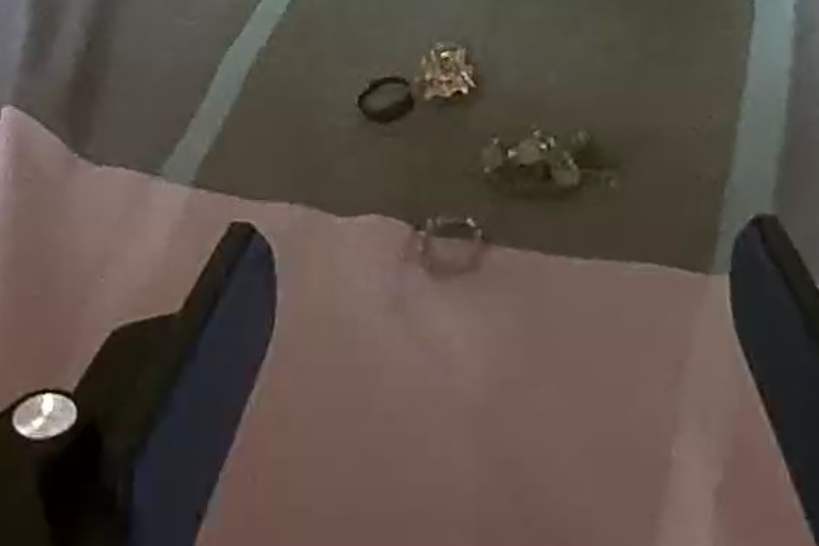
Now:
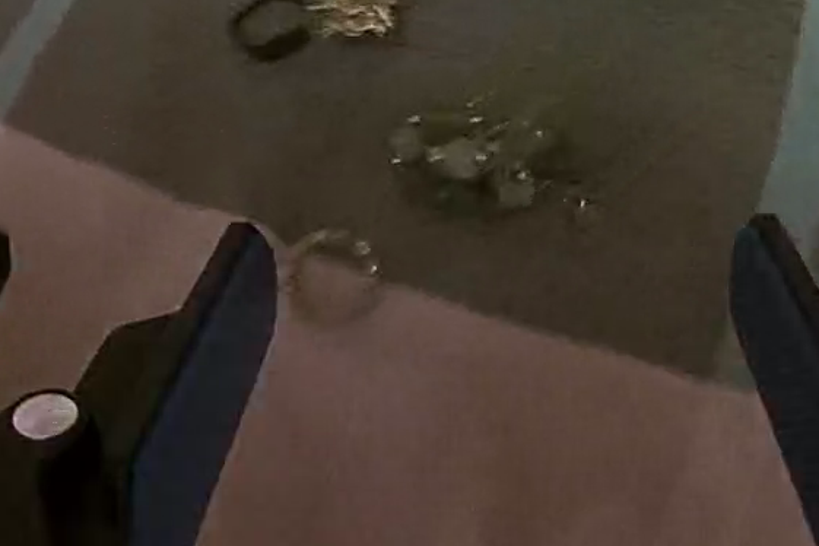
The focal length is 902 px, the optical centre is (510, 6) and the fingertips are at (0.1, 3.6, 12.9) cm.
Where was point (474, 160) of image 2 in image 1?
[539, 149]
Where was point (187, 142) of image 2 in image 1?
[336, 179]
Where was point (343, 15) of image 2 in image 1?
[439, 82]
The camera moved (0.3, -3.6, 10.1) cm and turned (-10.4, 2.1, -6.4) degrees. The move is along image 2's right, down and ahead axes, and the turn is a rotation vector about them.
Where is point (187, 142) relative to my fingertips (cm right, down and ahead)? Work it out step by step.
Same point in image 1: (336, 179)
Lens distortion: large, but it mostly cancels out here
Without the rotation = (336, 179) rotated by (10.4, -2.1, 6.4) degrees = (295, -8)
Shift in y = -8 - 142 = -150 px
Pixels from centre = -8 - 6 = -14 px
Depth = (focal length × move down - pixels from centre × move ahead) / shift = (902 × (-3.6) - (-14) × 10.1) / (-150) = (-3247.2 - (-141.4)) / (-150) = -3105.8 / (-150) = 20.7 cm
Right of the camera ≈ -7.8 cm
Down from the camera ≈ 3.3 cm
From the fingertips = (right, down, depth) - fingertips = (-7.8, 3.3, 20.7) - (0.1, 3.6, 12.9) = (-7.9, -0.3, 7.8) cm
Between the fingers? no
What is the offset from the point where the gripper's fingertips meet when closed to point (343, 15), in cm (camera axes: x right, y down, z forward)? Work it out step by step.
Same point in image 1: (439, 82)
Lens distortion: small
Without the rotation = (439, 82) rotated by (10.4, -2.1, 6.4) degrees = (407, -92)
Shift in y = -92 - 15 = -107 px
Pixels from centre = -92 - 6 = -98 px
Depth = (focal length × move down - pixels from centre × move ahead) / shift = (902 × (-3.6) - (-98) × 10.1) / (-107) = (-3247.2 - (-989.8)) / (-107) = -2257.4 / (-107) = 21.1 cm
Right of the camera = (x - centre x) × depth / focal length = (343 - 510) × 21.1 / 902 = -3.9 cm
Down from the camera = (y - centre y) × depth / focal length = (15 - 6) × 21.1 / 902 = 0.2 cm
From the fingertips = (right, down, depth) - fingertips = (-3.9, 0.2, 21.1) - (0.1, 3.6, 12.9) = (-4.0, -3.4, 8.2) cm
Between the fingers? no
